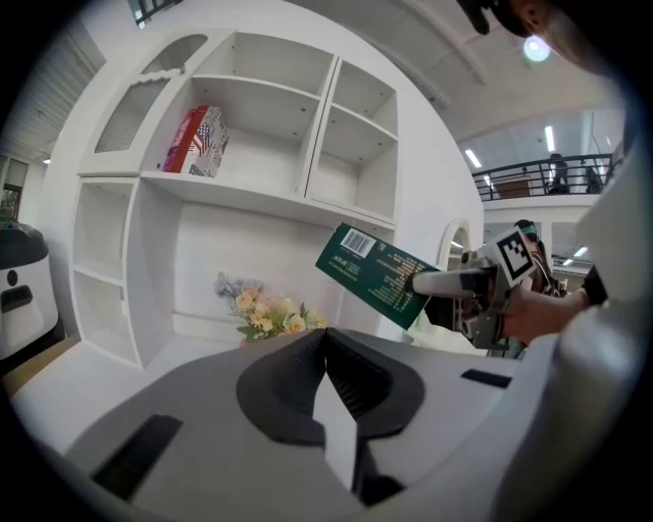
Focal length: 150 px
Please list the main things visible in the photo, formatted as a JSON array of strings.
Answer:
["white shelving unit", "red, white and dark patterned box", "bunch of flowers", "dark green box with a barcode", "gripper with a black-and-white square marker", "black gripper fingers", "hand", "black and white machine", "balcony railing", "ceiling lights"]
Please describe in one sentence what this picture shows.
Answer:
A wide-angle view from a gripper-mounted camera shows a white shelving unit with a patterned box and a bunch of flowers, while a second gripper on the right holds a dark green box bearing a barcode.
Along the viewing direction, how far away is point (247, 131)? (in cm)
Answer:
46.9
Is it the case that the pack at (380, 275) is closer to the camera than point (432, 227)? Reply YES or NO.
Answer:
YES
